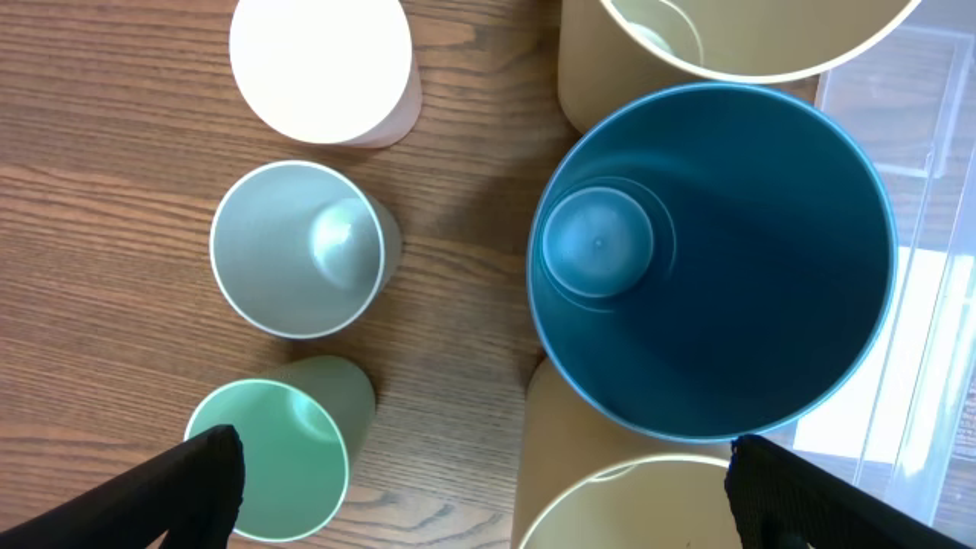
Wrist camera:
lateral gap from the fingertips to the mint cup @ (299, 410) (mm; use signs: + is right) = -117
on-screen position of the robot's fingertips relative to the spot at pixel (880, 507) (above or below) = above
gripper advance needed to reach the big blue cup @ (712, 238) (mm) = 129
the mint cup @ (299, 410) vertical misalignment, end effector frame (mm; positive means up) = -136
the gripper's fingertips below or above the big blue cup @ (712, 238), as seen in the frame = below
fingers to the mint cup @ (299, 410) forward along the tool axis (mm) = 165
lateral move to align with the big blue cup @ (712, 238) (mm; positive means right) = +97
